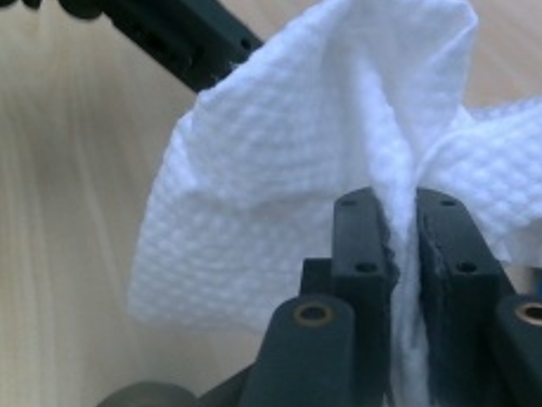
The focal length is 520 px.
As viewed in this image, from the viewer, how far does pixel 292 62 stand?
8.7 cm

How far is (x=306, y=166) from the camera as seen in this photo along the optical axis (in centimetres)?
9.5

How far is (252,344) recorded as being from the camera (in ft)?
0.55

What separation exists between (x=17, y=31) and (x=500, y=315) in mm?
339

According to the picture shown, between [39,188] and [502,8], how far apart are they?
0.23 m

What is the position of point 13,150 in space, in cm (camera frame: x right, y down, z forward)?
(-11.8, -2.5, 25.8)

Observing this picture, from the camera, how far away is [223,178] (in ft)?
0.31

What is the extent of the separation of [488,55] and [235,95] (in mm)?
176

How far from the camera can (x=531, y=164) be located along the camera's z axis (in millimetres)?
90

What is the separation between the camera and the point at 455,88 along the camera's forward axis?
3.66 inches

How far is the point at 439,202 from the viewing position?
0.277 ft

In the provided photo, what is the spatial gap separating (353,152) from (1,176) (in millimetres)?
204

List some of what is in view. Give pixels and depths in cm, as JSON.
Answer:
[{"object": "crumpled white textured paper wipe", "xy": [323, 166], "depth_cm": 9.6}]

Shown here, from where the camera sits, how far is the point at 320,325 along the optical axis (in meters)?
0.06

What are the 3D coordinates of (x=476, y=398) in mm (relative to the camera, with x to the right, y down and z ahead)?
(29, 28, 69)

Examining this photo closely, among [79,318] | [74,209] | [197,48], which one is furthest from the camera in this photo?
[74,209]

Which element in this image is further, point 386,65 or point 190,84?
point 190,84

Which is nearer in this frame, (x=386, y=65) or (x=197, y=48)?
(x=386, y=65)
